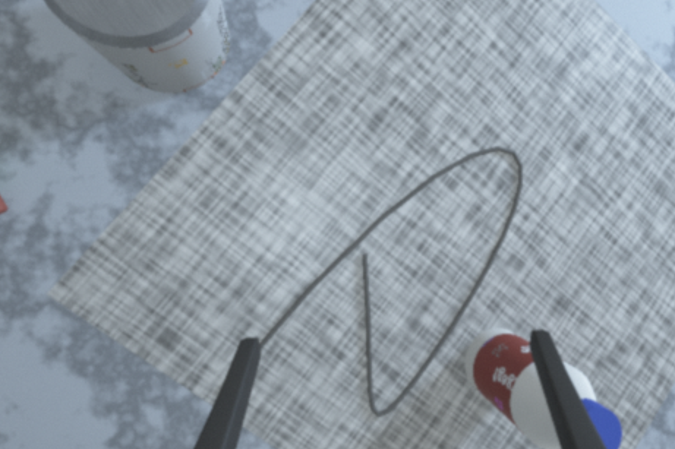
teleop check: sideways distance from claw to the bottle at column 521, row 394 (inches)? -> Right 3.0in.
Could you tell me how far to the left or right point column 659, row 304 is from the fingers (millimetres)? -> Right 228mm.
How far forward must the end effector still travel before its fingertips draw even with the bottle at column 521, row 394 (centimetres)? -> 8.4cm.
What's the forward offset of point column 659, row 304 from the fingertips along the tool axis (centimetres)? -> 20.0cm.
